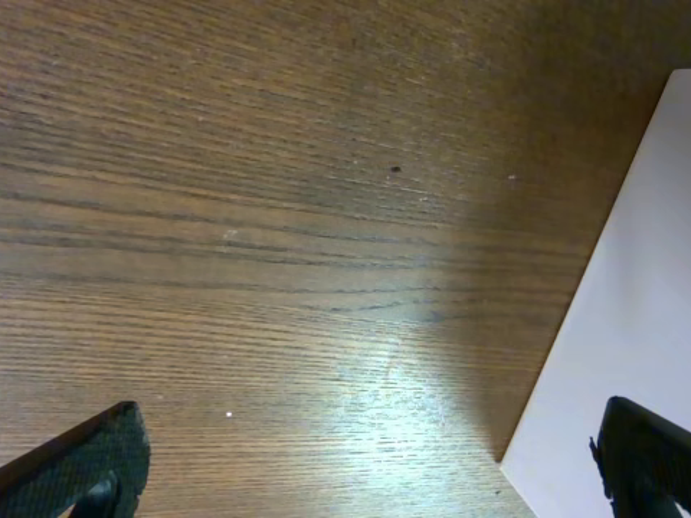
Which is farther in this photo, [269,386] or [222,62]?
[269,386]

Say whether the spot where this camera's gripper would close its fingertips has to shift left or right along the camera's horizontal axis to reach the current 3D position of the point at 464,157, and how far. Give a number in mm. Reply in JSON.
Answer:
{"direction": "right", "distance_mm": 35}

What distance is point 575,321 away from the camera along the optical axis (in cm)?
19.8

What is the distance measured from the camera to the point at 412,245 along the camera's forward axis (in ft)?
0.539

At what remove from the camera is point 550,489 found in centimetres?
20.0

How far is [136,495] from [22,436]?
7.9 centimetres

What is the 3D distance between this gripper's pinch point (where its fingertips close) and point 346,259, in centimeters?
7.2

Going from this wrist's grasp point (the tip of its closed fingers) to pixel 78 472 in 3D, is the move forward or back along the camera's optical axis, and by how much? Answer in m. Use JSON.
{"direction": "back", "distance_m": 0.018}

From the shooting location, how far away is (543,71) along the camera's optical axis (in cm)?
15.5

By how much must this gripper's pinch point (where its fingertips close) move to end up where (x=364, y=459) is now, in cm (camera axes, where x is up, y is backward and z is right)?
(-5.0, -9.9, 0.3)

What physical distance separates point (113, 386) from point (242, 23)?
11.5 cm

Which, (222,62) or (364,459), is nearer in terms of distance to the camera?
(222,62)

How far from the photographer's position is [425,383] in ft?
0.621

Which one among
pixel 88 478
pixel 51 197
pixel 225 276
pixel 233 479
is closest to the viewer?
pixel 88 478

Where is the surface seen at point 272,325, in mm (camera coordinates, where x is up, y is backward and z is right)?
(-23, -159, -24)

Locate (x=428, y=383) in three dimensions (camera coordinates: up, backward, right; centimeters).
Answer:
(-5.1, -19.0, 3.4)

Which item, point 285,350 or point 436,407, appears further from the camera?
point 436,407

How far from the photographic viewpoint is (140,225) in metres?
0.136

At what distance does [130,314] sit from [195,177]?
0.046m

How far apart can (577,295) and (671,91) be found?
88 mm

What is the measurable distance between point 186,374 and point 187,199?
0.193ft

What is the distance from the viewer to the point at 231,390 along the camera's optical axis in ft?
0.536

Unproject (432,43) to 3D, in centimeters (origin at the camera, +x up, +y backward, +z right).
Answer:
(6.6, -14.1, 2.7)

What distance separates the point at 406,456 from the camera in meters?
0.201

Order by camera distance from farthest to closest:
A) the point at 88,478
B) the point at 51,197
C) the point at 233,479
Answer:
the point at 233,479
the point at 51,197
the point at 88,478

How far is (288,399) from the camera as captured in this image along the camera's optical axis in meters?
0.172

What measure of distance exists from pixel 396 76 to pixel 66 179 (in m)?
0.096
